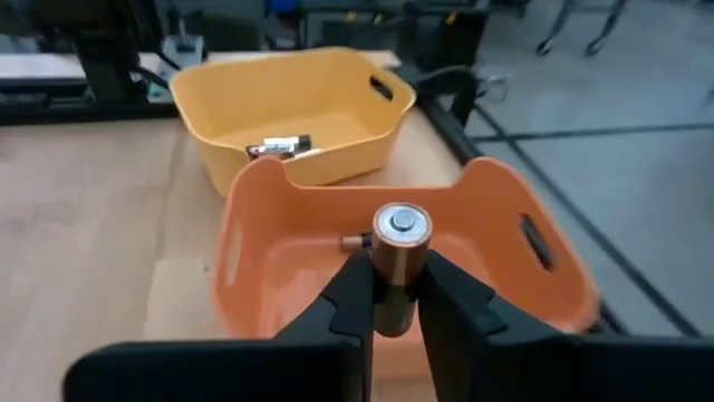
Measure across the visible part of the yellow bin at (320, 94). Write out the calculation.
True span ≈ 20.9 cm
Opposite edges: (192, 134), (411, 104)
Span in the image = √((411 - 192)² + (134 - 104)²) = 221 px
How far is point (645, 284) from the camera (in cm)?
140.9
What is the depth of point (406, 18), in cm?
211.6
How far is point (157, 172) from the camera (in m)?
0.343
